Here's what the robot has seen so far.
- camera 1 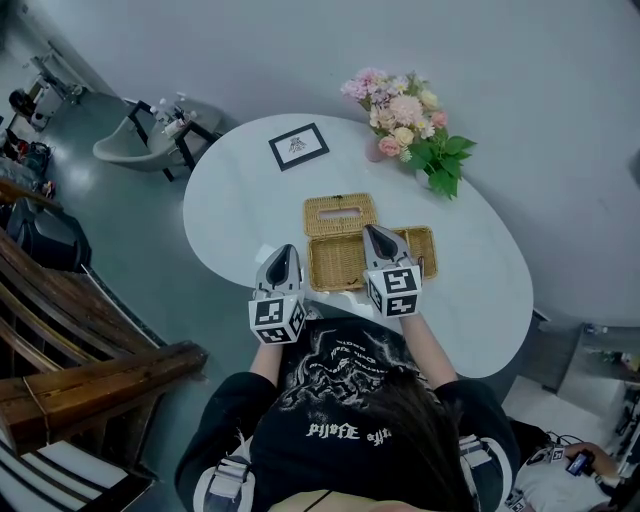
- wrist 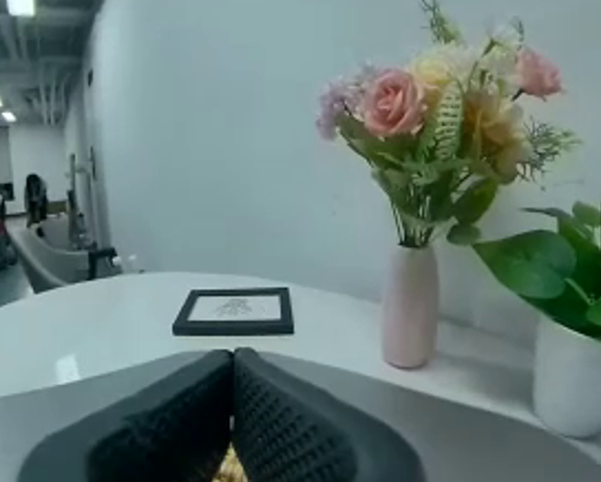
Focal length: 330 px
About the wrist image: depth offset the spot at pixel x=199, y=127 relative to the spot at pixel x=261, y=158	200 millimeters
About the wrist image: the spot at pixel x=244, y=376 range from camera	102 millimeters
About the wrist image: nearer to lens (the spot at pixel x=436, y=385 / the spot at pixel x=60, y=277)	the spot at pixel x=436, y=385
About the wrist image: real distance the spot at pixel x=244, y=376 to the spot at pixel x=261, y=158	626 millimeters
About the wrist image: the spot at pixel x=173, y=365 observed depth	349 millimeters
